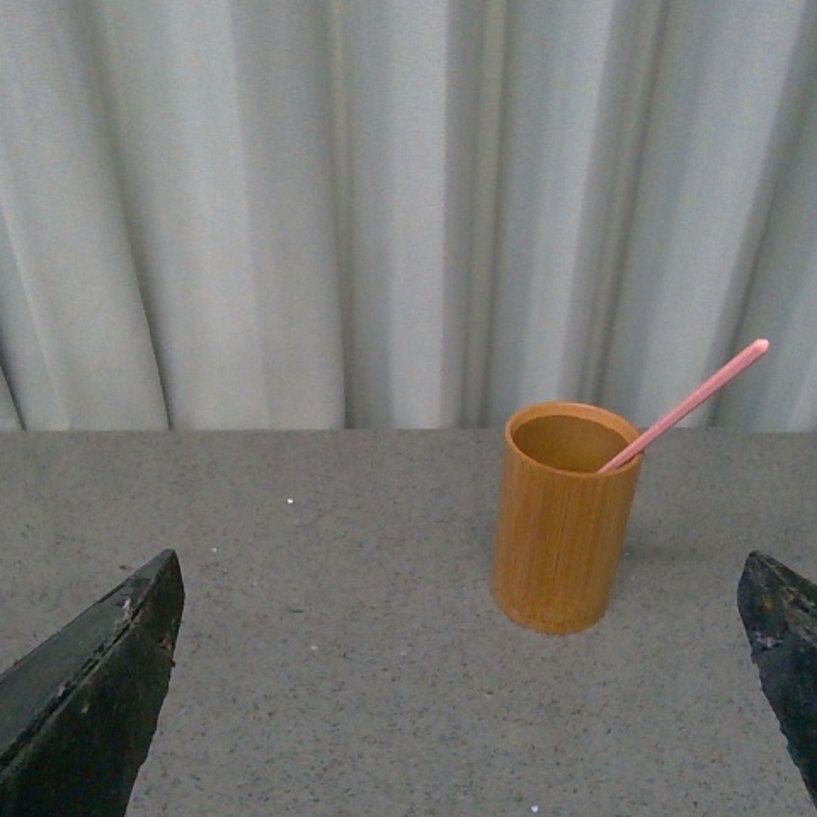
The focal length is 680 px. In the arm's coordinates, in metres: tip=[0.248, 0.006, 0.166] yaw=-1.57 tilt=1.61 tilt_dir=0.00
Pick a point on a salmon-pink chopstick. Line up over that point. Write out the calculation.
Salmon-pink chopstick: at (759, 348)
Where the gripper would land: below the picture
Gap right in the picture ≈ 0.167 m
Gap up in the picture ≈ 0.225 m
Picture right, in the arm's axes = (cos(yaw), sin(yaw)) = (cos(-1.57), sin(-1.57)) = (0.001, -1.000)
Picture up, in the arm's axes = (-sin(yaw), cos(yaw)) = (1.000, 0.001)
Move = gap right × picture right + gap up × picture up = 0.167 × (0.001, -1.000) + 0.225 × (1.000, 0.001) = (0.225, -0.167) m
New position = tip + move = (0.248, 0.006) + (0.225, -0.167) = (0.473, -0.161) m
Distance to move = √(0.225² + (-0.167)²) = 0.280 m
Lined up to begin with (within 0.02 m)? 0.280 ≥ 0.02, so no
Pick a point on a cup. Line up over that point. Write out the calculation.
Cup: at (564, 514)
Where the gripper would land: below the picture
Gap right in the picture ≈ 0.085 m
Gap up in the picture ≈ 0.237 m
Picture right, in the arm's axes = (cos(yaw), sin(yaw)) = (cos(-1.57), sin(-1.57)) = (0.001, -1.000)
Picture up, in the arm's axes = (-sin(yaw), cos(yaw)) = (1.000, 0.001)
Move = gap right × picture right + gap up × picture up = 0.085 × (0.001, -1.000) + 0.237 × (1.000, 0.001) = (0.237, -0.085) m
New position = tip + move = (0.248, 0.006) + (0.237, -0.085) = (0.485, -0.079) m
Distance to move = √(0.237² + (-0.085)²) = 0.252 m
Lined up to begin with (within 0.02 m)? 0.252 ≥ 0.02, so no
